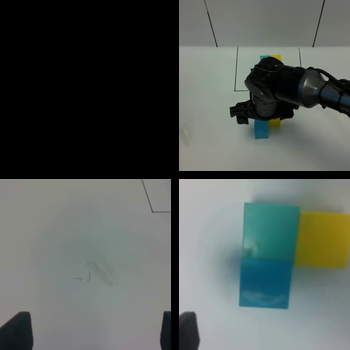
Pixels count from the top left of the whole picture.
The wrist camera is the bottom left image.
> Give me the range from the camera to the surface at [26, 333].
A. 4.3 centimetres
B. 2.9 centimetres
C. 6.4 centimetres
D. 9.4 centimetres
D
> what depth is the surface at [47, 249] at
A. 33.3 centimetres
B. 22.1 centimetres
A
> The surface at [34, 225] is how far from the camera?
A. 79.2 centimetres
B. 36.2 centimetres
B
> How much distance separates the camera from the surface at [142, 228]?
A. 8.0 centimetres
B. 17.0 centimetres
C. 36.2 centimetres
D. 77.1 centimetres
C
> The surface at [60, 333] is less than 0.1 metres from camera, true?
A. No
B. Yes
A
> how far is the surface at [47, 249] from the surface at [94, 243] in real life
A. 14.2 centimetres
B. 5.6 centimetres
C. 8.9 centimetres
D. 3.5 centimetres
C
